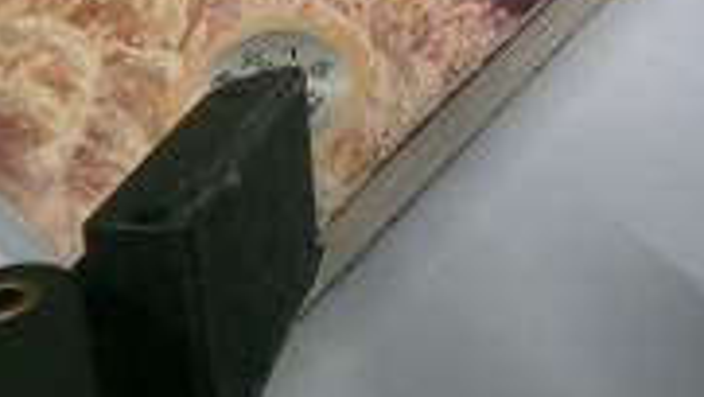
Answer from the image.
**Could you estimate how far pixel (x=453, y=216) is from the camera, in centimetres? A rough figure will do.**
12

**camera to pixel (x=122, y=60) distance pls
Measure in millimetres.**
134

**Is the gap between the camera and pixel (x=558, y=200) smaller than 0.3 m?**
yes

